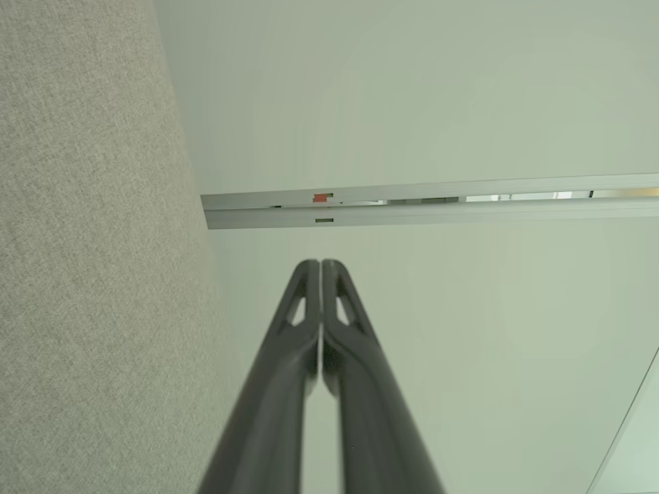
Work out how far the point at column 499, row 92 is from the camera's viewpoint.
Answer: 68.2 cm, roughly.
Which has more distance from the camera: the point at column 52, row 70 or the point at column 132, row 443?
Answer: Probably the point at column 132, row 443.
I want to know how far the point at column 452, row 85 is from the camera.
Answer: It's about 67.5 cm away.
